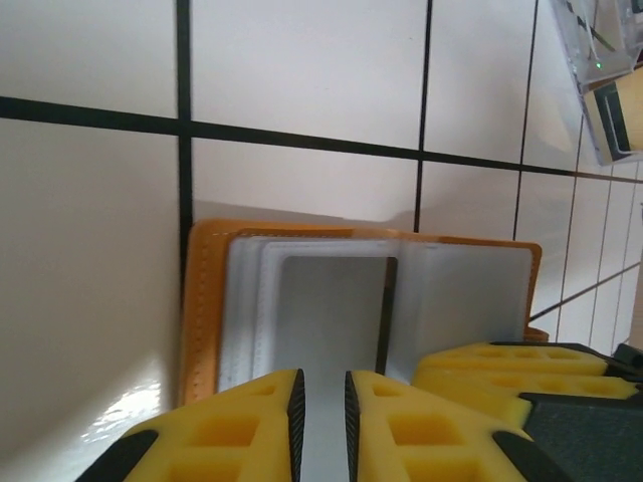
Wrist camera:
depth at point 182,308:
4.0 inches.
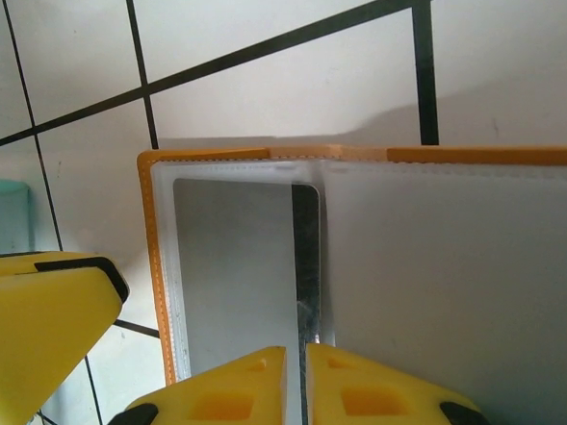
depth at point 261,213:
4.0 inches.
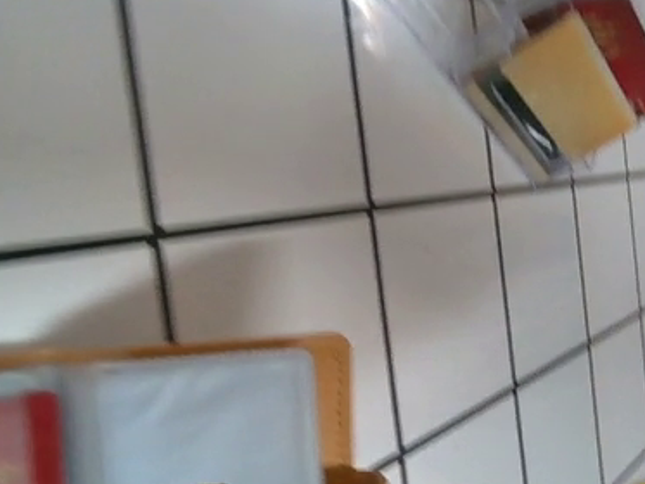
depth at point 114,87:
7.5 inches.
